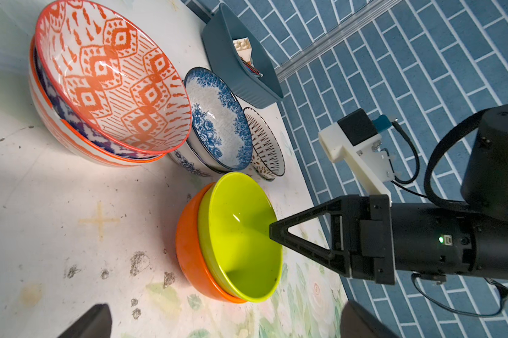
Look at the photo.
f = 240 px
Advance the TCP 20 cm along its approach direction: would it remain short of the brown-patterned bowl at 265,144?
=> Yes.
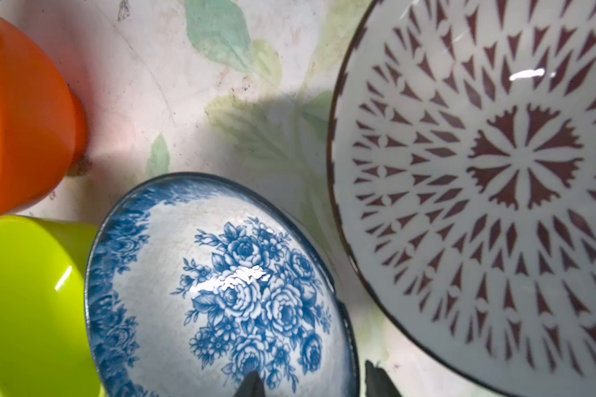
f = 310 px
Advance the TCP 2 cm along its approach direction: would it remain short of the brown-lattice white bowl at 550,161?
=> Yes.
